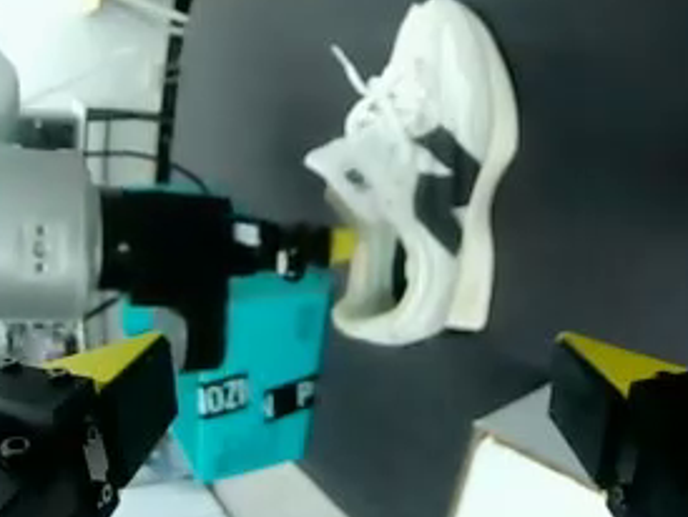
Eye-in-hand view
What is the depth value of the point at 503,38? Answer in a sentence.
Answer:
The depth of the point at 503,38 is 396 mm.
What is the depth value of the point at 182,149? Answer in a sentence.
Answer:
The depth of the point at 182,149 is 1034 mm.
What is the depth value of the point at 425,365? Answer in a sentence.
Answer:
The depth of the point at 425,365 is 513 mm.
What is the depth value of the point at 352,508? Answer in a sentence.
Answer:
The depth of the point at 352,508 is 645 mm.
